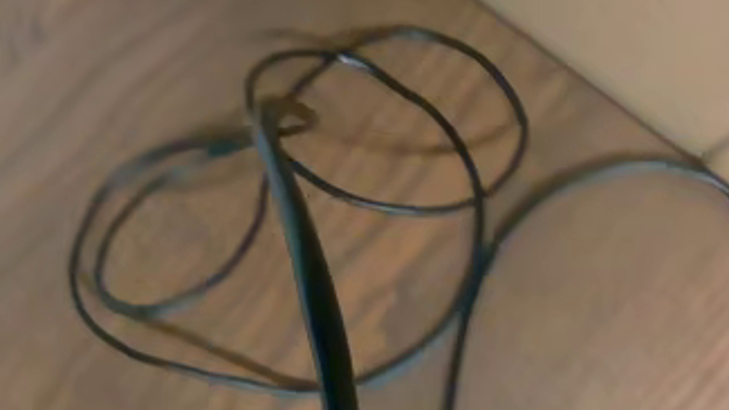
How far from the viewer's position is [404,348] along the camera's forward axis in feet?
1.274

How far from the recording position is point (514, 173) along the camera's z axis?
401mm

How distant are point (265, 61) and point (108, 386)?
210 millimetres

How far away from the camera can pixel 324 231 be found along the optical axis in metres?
0.408

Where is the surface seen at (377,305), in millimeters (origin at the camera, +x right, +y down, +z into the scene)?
(7, 55, 395)

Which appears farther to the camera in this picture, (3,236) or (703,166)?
(3,236)

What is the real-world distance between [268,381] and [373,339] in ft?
0.205

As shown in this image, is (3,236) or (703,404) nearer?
(703,404)

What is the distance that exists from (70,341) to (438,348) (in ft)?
0.695

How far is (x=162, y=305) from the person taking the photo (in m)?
0.411

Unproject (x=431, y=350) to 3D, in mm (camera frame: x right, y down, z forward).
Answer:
(35, 78, 387)

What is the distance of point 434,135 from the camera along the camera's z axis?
0.412 m

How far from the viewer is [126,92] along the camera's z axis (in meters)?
0.443

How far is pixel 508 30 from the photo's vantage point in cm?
42.0

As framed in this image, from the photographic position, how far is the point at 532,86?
1.348 ft

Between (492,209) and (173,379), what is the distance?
0.657 feet

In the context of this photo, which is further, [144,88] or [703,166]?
[144,88]

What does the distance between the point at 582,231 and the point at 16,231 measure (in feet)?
1.079

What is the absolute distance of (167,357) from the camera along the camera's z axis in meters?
0.404

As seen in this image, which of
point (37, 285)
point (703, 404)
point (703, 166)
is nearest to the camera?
point (703, 404)

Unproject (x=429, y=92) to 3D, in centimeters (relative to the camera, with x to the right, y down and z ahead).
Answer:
(3.6, -6.3, 41.8)

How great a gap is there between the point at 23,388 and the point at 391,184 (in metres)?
0.244

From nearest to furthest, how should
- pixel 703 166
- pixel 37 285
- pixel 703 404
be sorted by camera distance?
pixel 703 404 → pixel 703 166 → pixel 37 285
